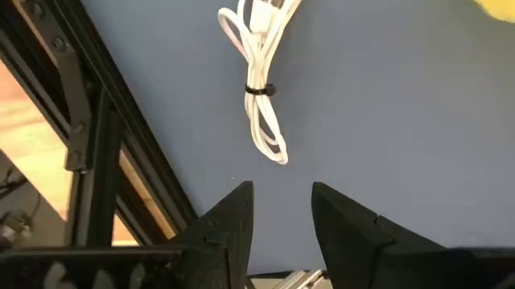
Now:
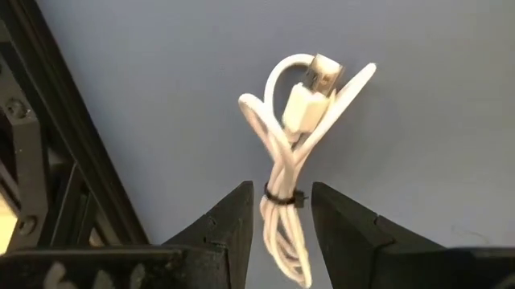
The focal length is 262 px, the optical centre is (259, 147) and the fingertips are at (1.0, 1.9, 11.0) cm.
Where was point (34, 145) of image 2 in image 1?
[74, 71]
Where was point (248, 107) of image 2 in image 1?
[224, 18]
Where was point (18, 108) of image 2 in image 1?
[59, 44]
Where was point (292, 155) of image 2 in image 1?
[260, 52]
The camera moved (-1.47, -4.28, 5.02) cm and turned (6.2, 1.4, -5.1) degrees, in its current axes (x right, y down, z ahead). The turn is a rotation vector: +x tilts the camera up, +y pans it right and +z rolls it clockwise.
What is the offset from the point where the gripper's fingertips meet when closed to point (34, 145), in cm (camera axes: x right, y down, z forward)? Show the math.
Match in image 1: (74, 71)
Lens distortion: small
Corrected for the turn = (74, 71) rotated by (-6.2, -1.4, 5.1) degrees = (76, 84)
Shift in y = 84 − 145 = -61 px
Pixels from centre = 84 − 147 = -63 px
Depth = (focal length × move down − pixels from centre × move ahead) / shift = (262 × (-4.28) − (-63) × 5.02) / (-61) = (-1121.36 − (-316.26)) / (-61) = -805.1 / (-61) = 13.2 cm
Right of the camera ≈ -11.6 cm
Down from the camera ≈ -0.1 cm
From the fingertips = (right, down, depth) − fingertips = (-11.6, -0.1, 13.2) − (1.0, 1.9, 11.0) = (-12.6, -2.0, 2.2) cm
Would closing now pinch that exact spot? no
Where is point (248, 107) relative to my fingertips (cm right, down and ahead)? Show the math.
Match in image 1: (224, 18)
Lens distortion: small
Corrected for the turn = (224, 18) rotated by (-6.2, -1.4, 5.1) degrees = (229, 49)
Shift in y = 49 − 107 = -58 px
Pixels from centre = 49 − 147 = -98 px
Depth = (focal length × move down − pixels from centre × move ahead) / shift = (262 × (-4.28) − (-98) × 5.02) / (-58) = (-1121.36 − (-491.96)) / (-58) = -629.4 / (-58) = 10.9 cm
Right of the camera = (x − centre x) × depth / focal length = (248 − 259) × 10.9 / 262 = -0.5 cm
Down from the camera = (y − centre y) × depth / focal length = (107 − 147) × 10.9 / 262 = -1.7 cm
From the fingertips = (right, down, depth) − fingertips = (-0.5, -1.7, 10.9) − (1.0, 1.9, 11.0) = (-1.5, -3.6, -0.1) cm
Would closing now pinch that exact spot? no
